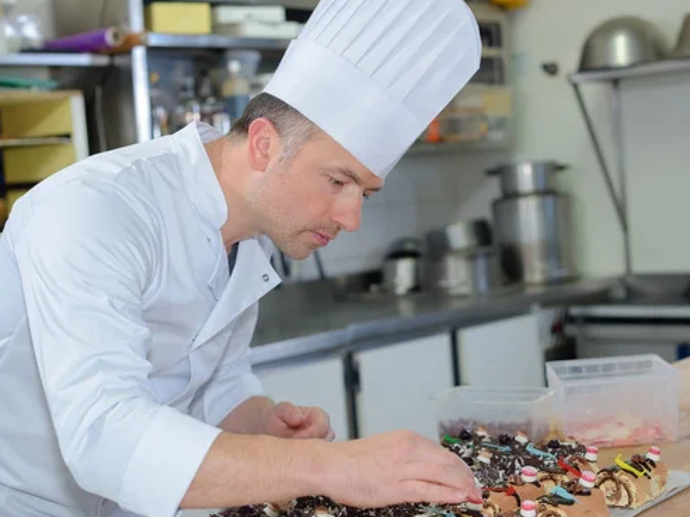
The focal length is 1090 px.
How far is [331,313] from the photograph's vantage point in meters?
4.14

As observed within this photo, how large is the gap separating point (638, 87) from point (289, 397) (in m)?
2.29

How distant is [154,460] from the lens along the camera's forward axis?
1.33 meters

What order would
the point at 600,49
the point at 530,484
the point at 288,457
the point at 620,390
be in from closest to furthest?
the point at 288,457 → the point at 530,484 → the point at 620,390 → the point at 600,49

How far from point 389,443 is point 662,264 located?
3.55 metres

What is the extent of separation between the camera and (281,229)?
1712 mm

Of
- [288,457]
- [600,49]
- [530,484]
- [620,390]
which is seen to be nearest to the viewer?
[288,457]

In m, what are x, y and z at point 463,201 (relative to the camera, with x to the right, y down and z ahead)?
(0.57, -0.28, 5.30)

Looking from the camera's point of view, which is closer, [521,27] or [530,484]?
[530,484]

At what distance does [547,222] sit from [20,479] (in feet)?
11.0

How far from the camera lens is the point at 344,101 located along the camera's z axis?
169cm

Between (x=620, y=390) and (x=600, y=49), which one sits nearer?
(x=620, y=390)

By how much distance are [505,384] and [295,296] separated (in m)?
0.91

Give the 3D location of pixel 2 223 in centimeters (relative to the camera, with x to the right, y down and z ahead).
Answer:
(-113, -12, 363)

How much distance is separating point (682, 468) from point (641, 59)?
272cm

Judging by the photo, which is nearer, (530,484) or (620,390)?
(530,484)

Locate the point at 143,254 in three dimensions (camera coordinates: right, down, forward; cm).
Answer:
(-28, -1, 155)

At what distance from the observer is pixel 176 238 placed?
168cm

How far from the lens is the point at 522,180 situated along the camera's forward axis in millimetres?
4680

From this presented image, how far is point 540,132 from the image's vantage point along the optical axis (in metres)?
5.04

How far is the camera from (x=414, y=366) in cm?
376

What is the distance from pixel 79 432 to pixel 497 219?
358 cm

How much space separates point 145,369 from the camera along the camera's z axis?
140 centimetres
